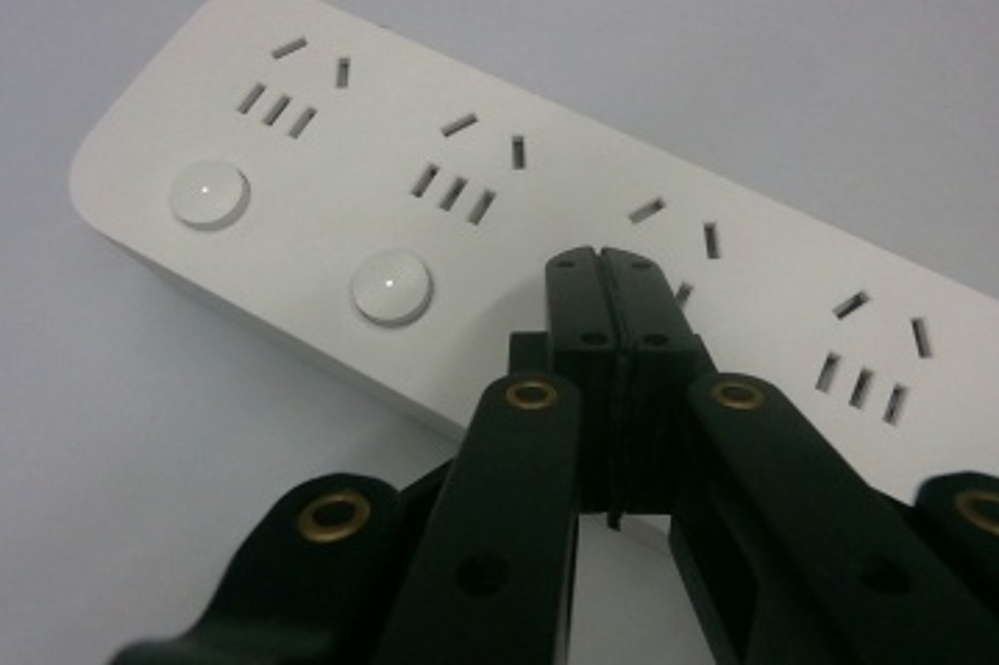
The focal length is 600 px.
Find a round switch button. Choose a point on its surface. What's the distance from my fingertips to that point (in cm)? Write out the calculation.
Where the fingertips would meet: pixel (608, 365), depth ≈ 11.2 cm
Round switch button: pixel (393, 285), depth ≈ 11.1 cm
Ahead = object depth − fingertip depth = 11.1 − 11.2 = -0.1 cm
Right of the fingertips ≈ -4.0 cm
Down from the fingertips ≈ -1.5 cm
Distance = √(ahead² + right² + down²) = √((-0.1)² + (-4.0)² + (-1.5)²) = 4.3 cm
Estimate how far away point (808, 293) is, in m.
0.113
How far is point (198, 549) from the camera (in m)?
0.126
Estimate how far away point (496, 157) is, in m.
0.122
